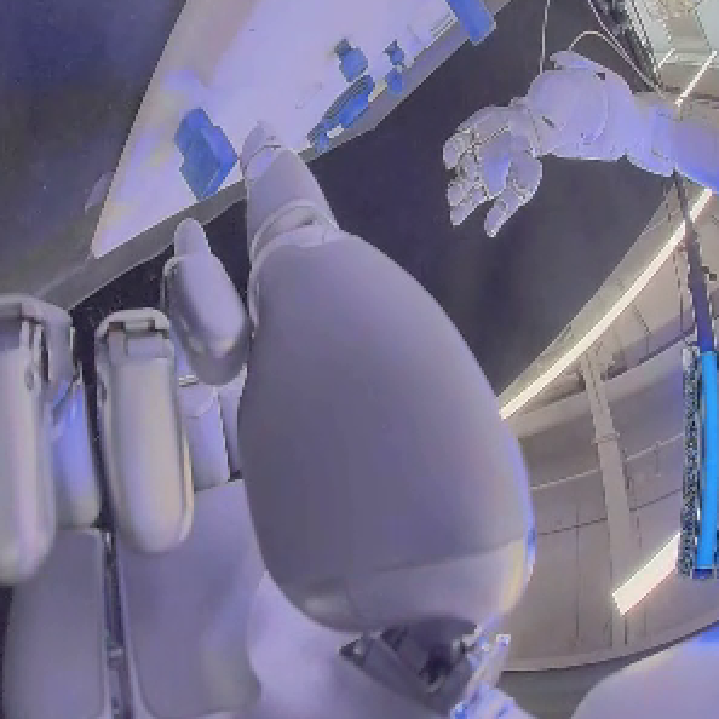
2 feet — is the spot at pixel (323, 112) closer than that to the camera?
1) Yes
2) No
1)
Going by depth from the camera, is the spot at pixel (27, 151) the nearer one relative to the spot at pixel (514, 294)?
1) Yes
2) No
1)
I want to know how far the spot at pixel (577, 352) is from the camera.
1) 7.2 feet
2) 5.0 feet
1)
